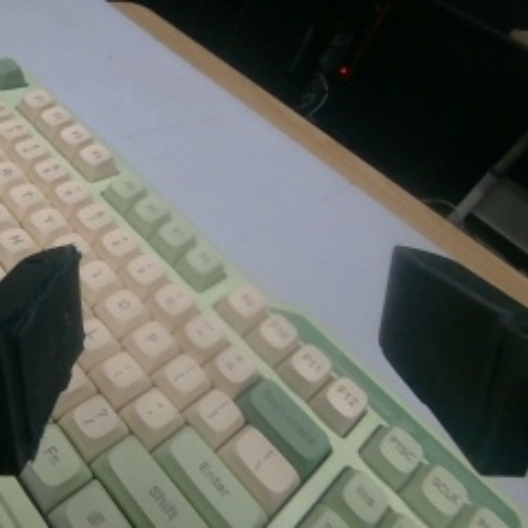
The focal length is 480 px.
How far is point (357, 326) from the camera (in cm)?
28.3
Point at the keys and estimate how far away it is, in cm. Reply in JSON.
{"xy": [170, 364], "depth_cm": 18.4}
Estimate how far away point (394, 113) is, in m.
1.618
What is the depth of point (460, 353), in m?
0.080
